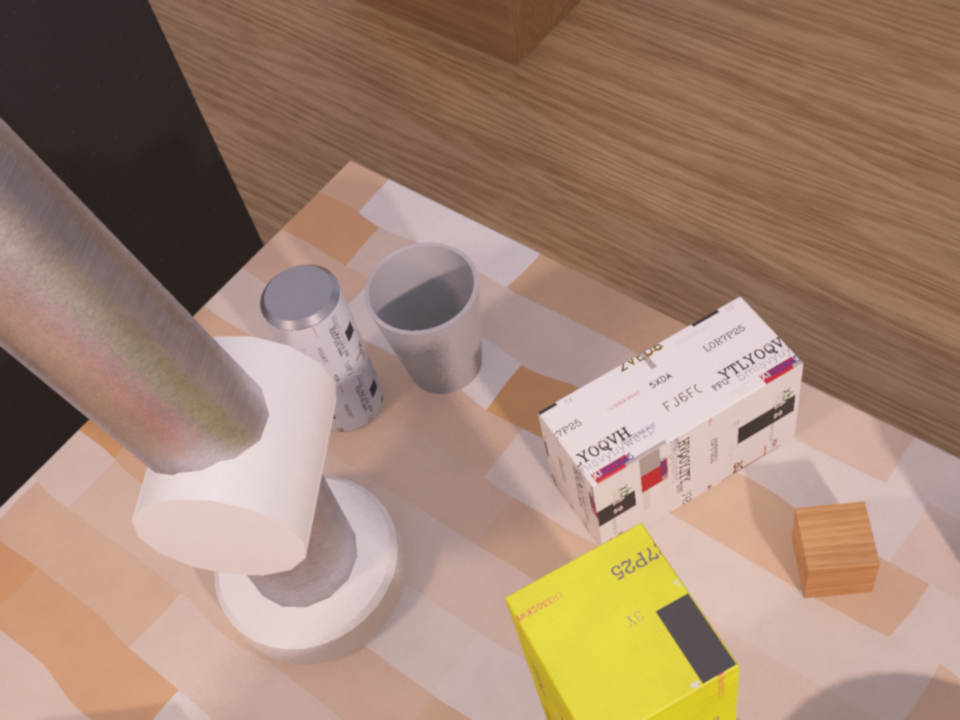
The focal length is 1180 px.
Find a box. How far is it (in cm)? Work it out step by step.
Position in the image: (673, 421)
Edges: (558, 488), (793, 354)
Size in the image = sqrt((793 - 558)^2 + (488 - 354)^2) = 271 px
Actual size: about 17.4 cm
Depth = focal length * actual size / size in the image = 1180 * 17.4 / 271 = 75.8 cm
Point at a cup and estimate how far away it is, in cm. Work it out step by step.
Position in the image: (428, 302)
Edges: (419, 243), (426, 390)
Size in the image = sqrt((426 - 419)^2 + (390 - 243)^2) = 147 px
Actual size: about 10.6 cm
Depth = focal length * actual size / size in the image = 1180 * 10.6 / 147 = 85.1 cm
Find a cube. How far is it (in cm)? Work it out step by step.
Position in the image: (835, 549)
Edges: (831, 504), (840, 594)
Size in the image = sqrt((840 - 831)^2 + (594 - 504)^2) = 90 px
Actual size: about 5.6 cm
Depth = focal length * actual size / size in the image = 1180 * 5.6 / 90 = 73.4 cm
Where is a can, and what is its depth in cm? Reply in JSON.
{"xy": [326, 337], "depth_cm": 76.2}
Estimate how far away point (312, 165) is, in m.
2.088
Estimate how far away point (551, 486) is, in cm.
80.4
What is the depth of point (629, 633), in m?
0.522
